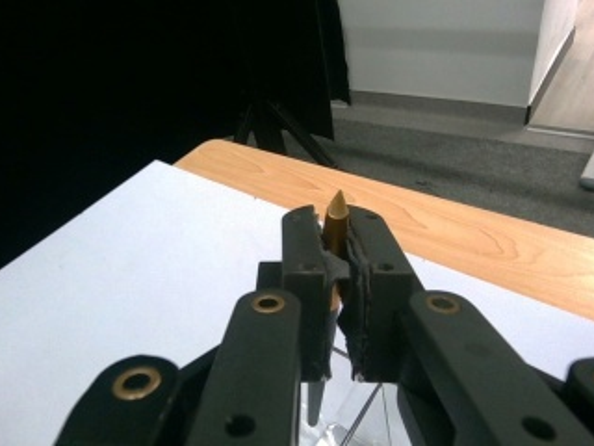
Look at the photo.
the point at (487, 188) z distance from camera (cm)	137.4
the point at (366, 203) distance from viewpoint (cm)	44.2
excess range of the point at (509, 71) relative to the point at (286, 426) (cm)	142.9
